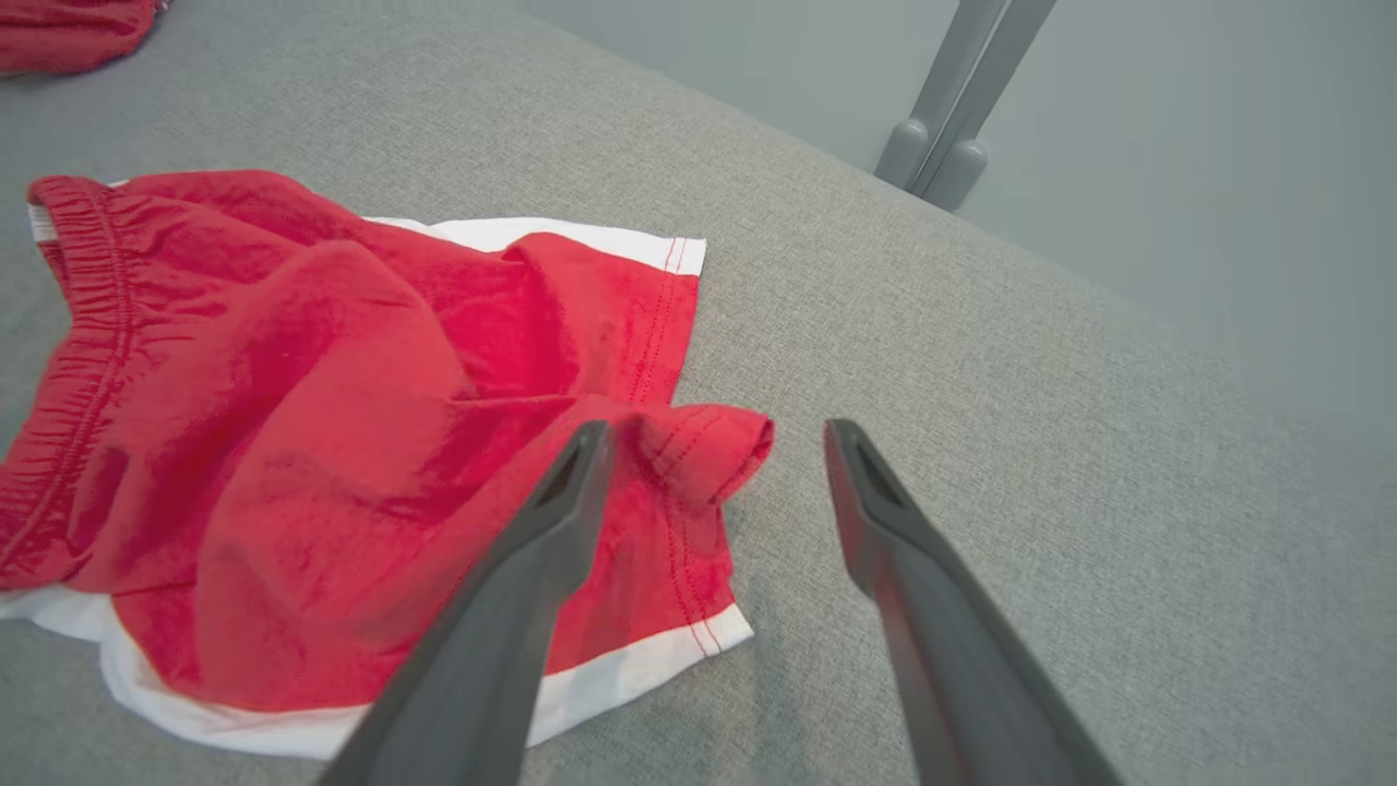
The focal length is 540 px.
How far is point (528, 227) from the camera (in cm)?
26.9
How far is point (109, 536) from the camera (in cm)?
16.0
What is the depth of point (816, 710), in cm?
18.6
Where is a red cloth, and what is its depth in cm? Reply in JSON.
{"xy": [327, 378], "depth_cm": 16.0}
